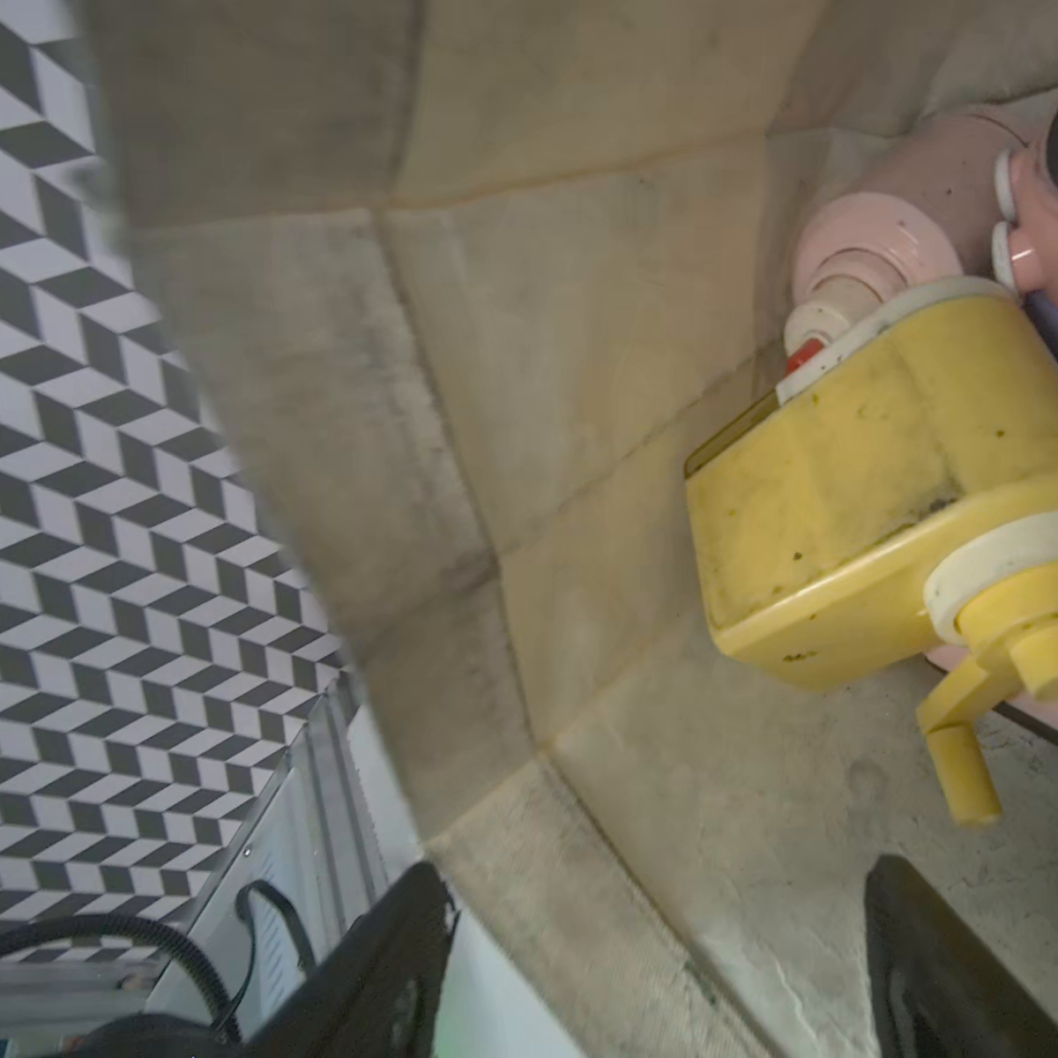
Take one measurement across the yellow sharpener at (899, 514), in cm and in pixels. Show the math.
Physical size ~ 8.1 cm
Opposite edges: (799, 388), (1045, 700)
Size in the image = sqrt((1045 - 799)**2 + (700 - 388)**2) = 397 px
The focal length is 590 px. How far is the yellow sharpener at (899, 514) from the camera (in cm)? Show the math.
Depth = focal length * physical size / size in the image = 590 * 8.1 / 397 = 12.0 cm
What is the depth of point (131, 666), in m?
0.427
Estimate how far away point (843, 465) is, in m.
0.134
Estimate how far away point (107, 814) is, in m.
0.457
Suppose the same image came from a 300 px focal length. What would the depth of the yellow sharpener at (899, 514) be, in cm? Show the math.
Depth = focal length * physical size / size in the image = 300 * 8.1 / 397 = 6.1 cm
